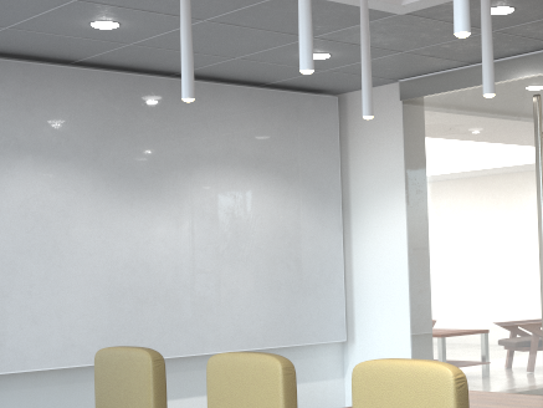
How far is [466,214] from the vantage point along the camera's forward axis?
9.94 meters

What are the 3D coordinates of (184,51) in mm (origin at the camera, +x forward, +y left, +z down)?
(6073, 461, -819)

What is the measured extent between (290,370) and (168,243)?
6.23 meters

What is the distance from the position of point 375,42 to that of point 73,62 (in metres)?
2.56

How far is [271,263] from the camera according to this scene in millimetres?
10532

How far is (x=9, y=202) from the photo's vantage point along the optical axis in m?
8.98

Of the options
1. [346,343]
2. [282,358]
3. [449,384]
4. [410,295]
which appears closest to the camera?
[449,384]

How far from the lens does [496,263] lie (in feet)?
31.7

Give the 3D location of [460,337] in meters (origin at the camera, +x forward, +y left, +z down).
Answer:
(9.98, -1.73, 1.23)

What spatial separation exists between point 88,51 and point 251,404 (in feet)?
19.0

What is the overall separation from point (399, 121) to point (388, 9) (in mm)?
3077

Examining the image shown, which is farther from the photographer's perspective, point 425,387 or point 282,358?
point 282,358

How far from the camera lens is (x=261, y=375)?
374 centimetres

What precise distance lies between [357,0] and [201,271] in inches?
137

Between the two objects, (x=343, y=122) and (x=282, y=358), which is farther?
(x=343, y=122)

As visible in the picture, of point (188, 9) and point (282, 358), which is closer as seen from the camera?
point (282, 358)

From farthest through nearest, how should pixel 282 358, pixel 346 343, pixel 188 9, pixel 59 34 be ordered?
1. pixel 346 343
2. pixel 59 34
3. pixel 188 9
4. pixel 282 358

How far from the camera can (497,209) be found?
9653 mm

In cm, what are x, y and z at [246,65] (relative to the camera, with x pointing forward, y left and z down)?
(976, 21, -121)

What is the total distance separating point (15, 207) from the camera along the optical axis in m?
9.01

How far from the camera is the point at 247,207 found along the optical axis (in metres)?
10.4

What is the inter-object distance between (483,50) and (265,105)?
15.3 ft

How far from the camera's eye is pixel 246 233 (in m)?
10.4
